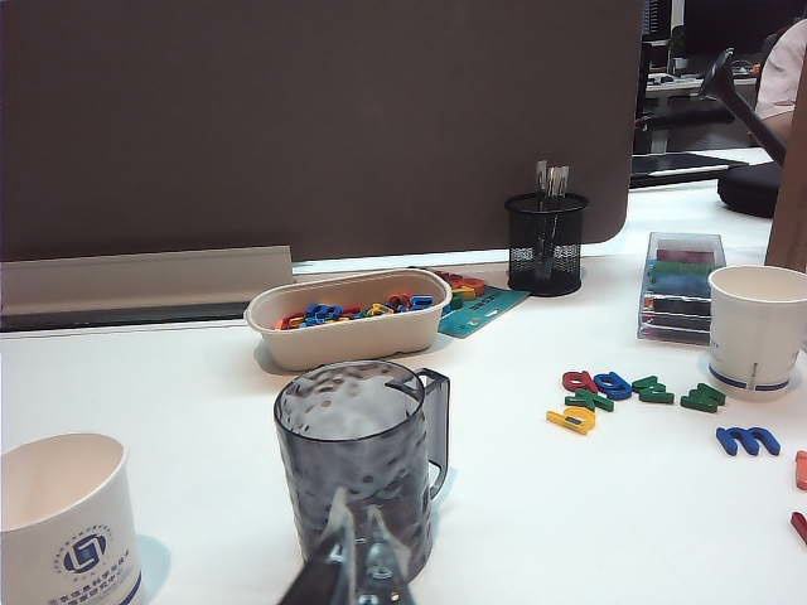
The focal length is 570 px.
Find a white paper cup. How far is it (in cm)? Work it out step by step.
Location: (758, 330)
Endpoints: (757, 266), (757, 392)
Apparent size = 392 − 266 = 126 px
Actual size ≈ 9.6 cm
Depth = focal length × actual size / apparent size = 570 × 9.6 / 126 = 43.4 cm
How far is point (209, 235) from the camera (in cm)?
72.0
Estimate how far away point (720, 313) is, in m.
0.421
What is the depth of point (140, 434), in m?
0.438
